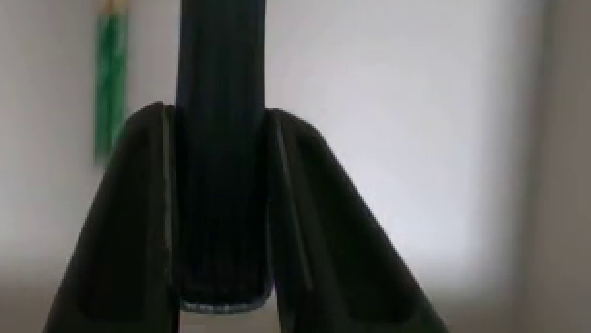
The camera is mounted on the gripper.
Determine whether the point at <440, 163> is located at a distance greater than 20 centimeters from the camera. Return a boolean. Answer: True
Report the depth value at the point at <305, 91>. I need it in centimetres. No need to be exact. Answer: 32 centimeters.
Along the viewing direction, how far away is the point at <74, 134> (centimetres)? No need to be exact. Answer: 31 centimeters.
From the camera, how far is the point at <62, 6> (centimetres)? No need to be exact. Answer: 30 centimeters.
From this vantage point, how far off is the point at <101, 70> (centimetres)? No need to be exact. Answer: 30 centimeters.
Does the gap between the lens and the point at <460, 31> exceed 50 centimeters? Return a boolean. Answer: False
What's the camera depth reading for the point at <529, 184> (centimetres)? No need to be exact. Answer: 34 centimeters.
Estimate the real-world distance between the point at <305, 91> and the point at <440, 163>. I need it in centimetres. No need to be exact. Answer: 8 centimeters.
